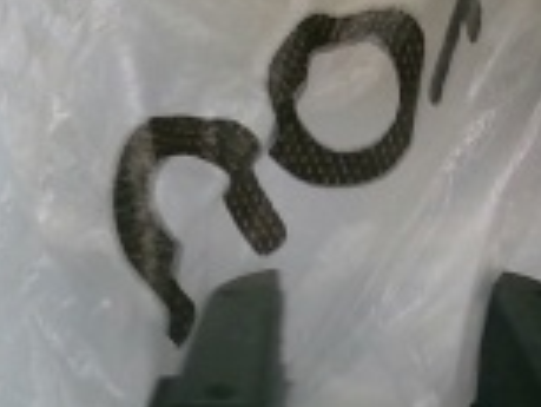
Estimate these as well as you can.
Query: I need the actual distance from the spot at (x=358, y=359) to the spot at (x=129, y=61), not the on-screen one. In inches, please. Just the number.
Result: 2.3
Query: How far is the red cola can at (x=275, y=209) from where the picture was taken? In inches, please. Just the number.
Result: not found
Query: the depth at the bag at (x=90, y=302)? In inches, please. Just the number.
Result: 4.3
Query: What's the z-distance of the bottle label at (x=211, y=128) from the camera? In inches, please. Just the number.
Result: no bottle label in this image
